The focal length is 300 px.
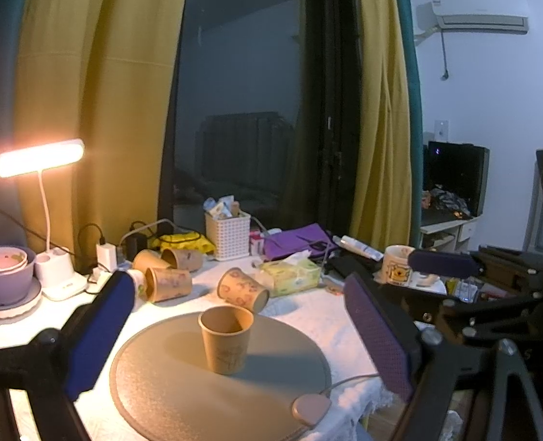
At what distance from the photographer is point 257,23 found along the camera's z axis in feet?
3.029

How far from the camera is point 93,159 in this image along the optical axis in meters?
0.543

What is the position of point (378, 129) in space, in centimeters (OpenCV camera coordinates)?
(49.8, -40.1, 124.8)

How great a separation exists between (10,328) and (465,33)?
9.860ft

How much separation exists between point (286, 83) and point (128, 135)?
77.3cm

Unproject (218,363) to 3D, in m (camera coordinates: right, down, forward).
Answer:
(-0.066, 0.196, 0.366)

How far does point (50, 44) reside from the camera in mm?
367

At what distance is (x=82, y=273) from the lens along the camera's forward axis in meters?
0.570

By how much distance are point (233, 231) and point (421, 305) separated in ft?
2.154

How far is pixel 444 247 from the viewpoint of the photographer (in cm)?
148.9

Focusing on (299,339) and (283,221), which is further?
(283,221)

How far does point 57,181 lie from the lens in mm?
479

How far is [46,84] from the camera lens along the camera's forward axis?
0.393m

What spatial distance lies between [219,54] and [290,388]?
90.7cm

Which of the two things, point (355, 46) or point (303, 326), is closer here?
point (303, 326)

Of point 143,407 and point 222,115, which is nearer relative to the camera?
point 143,407

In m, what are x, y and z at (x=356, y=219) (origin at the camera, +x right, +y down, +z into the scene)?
(0.396, 0.001, 1.337)

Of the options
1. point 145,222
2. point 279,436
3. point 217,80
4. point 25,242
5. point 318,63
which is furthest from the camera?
point 318,63

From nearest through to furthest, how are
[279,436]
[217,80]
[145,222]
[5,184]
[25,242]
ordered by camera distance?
[279,436]
[5,184]
[25,242]
[145,222]
[217,80]

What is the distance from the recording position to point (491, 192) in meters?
1.731

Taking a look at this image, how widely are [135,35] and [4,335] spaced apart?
0.650 meters

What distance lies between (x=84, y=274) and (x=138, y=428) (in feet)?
1.449

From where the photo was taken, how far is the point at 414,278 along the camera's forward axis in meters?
0.636
